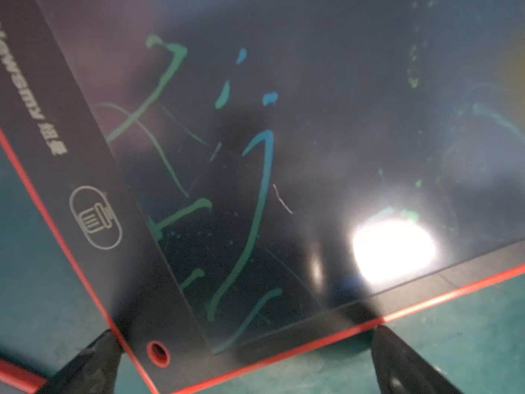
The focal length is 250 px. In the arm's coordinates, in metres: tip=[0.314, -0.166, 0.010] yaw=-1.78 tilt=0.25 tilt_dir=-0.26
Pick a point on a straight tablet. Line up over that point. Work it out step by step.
Straight tablet: pixel (280, 120)
Going straight down, the gripper lands at: (246, 328)
Error right in the image ≈ 0.011 m
Error up in the image ≈ 0.071 m
Image right, in the arm's axes = (cos(yaw), sin(yaw)) = (cos(-1.78), sin(-1.78)) = (-0.208, -0.978)
Image up, in the arm's axes = (-sin(yaw), cos(yaw)) = (0.978, -0.208)
Move = error right × image right + error up × image up = 0.011 × (-0.208, -0.978) + 0.071 × (0.978, -0.208) = (0.067, -0.026) m
Goal = tip + move = (0.314, -0.166) + (0.067, -0.026) = (0.381, -0.192) m
Distance to move = √(0.067² + (-0.026)²) = 0.072 m
Lined up before moving (within 0.02 m)? 0.072 ≥ 0.02, so no
